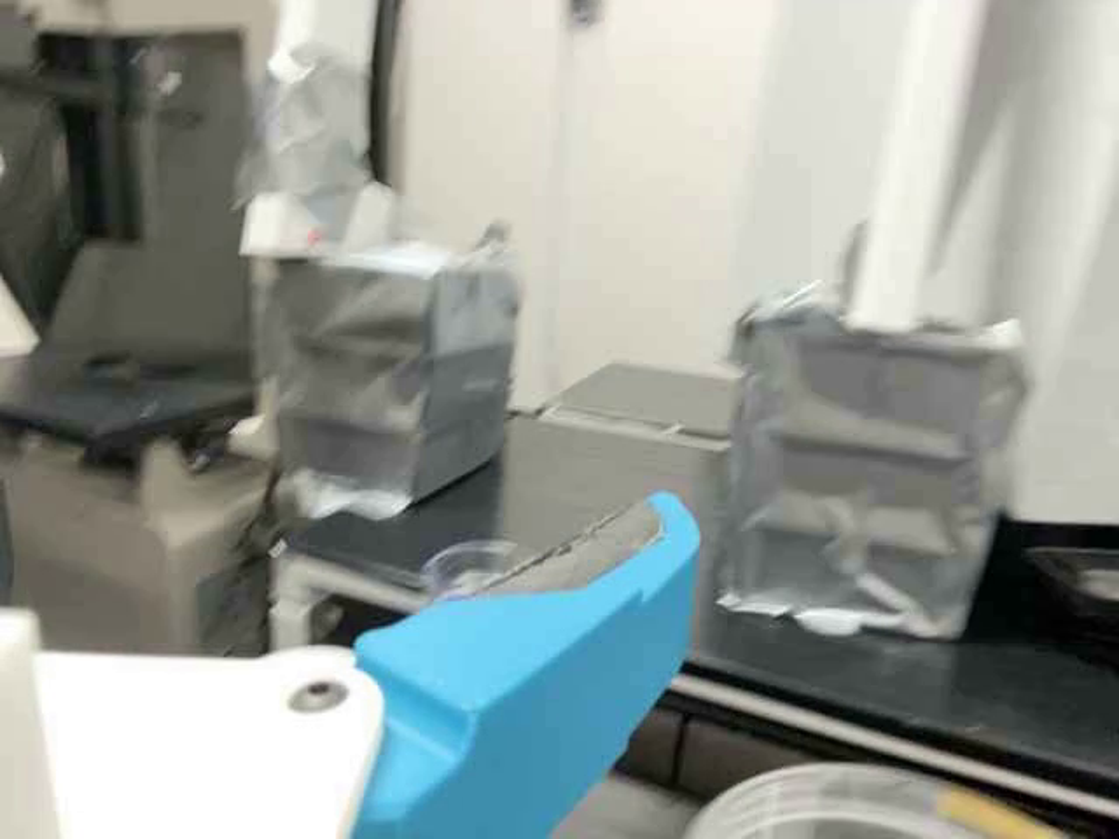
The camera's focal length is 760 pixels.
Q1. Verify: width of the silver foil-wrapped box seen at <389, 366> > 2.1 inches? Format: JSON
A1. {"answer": true}

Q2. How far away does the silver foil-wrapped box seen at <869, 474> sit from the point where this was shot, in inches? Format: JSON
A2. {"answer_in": 10.8}

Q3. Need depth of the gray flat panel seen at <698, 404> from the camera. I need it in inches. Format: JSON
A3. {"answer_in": 25.2}

